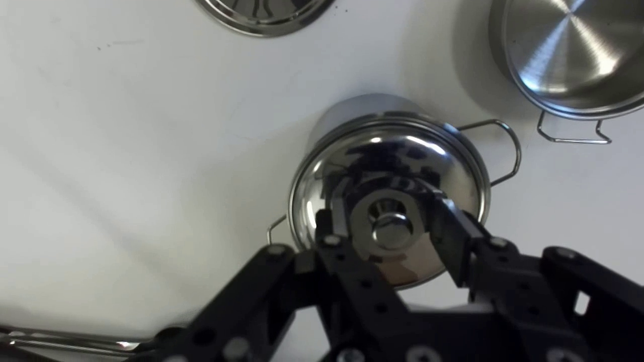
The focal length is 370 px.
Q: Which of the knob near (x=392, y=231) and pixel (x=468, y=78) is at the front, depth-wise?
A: The knob near (x=392, y=231)
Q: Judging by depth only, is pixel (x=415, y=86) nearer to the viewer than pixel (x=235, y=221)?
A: Yes
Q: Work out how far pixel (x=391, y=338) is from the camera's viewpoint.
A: ~3.0 inches
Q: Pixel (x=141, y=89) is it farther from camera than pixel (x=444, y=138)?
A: Yes
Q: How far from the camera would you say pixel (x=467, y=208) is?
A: ~7.2 inches
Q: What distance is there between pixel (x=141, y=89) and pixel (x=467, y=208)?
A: ~8.2 inches
